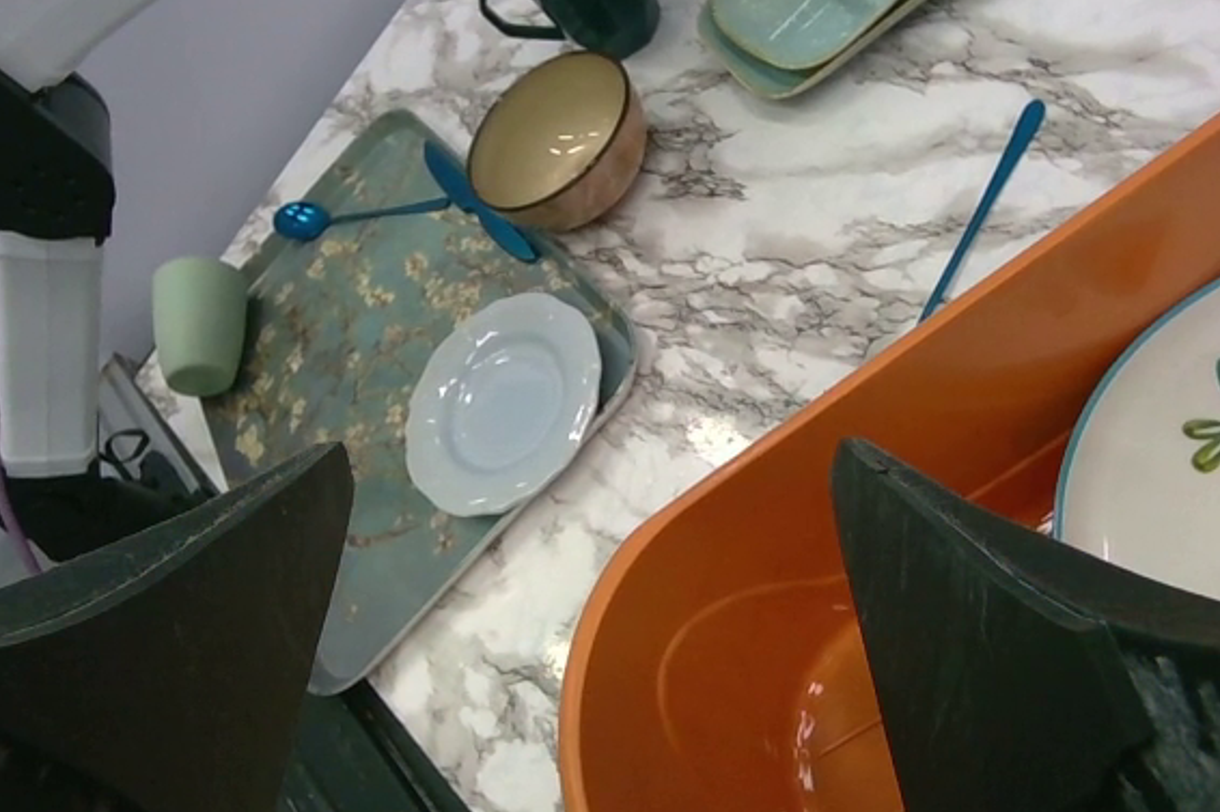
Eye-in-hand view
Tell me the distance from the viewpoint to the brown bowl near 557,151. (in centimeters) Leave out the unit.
61.4
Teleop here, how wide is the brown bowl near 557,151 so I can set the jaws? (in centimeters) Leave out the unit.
12.1
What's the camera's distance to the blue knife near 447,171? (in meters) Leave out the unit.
0.700
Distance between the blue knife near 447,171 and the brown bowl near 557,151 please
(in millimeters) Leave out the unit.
130
